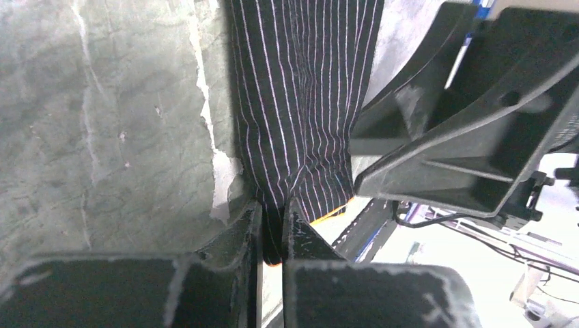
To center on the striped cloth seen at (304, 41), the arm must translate right.
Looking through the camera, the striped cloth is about 0.14 meters away.
